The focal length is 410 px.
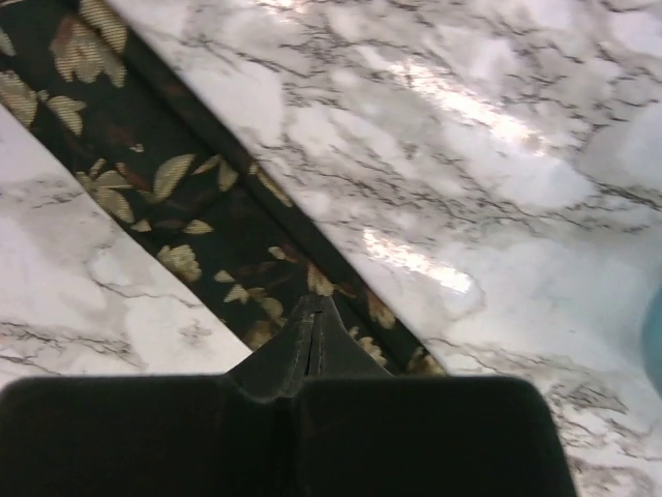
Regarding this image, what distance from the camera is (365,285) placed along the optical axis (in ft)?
0.651

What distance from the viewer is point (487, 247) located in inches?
7.61

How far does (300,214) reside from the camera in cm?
18.4

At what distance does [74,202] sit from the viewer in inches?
7.13

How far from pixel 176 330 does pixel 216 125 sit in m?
0.109

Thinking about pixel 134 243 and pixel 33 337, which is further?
pixel 33 337

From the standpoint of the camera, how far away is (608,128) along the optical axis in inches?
6.72

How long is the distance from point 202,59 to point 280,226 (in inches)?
2.90

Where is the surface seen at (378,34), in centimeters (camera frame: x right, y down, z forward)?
(1.7, -8.3, 15.5)

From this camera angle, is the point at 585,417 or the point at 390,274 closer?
the point at 390,274

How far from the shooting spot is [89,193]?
17.2 centimetres

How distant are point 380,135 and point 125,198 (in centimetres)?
11.0

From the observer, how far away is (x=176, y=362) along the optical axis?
22.0cm

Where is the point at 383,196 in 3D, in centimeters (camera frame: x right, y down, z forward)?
(2.2, -2.4, 18.2)

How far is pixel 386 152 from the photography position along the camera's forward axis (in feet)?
0.570

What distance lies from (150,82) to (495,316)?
19.1 centimetres

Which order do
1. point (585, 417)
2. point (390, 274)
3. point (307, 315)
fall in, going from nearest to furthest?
1. point (307, 315)
2. point (390, 274)
3. point (585, 417)
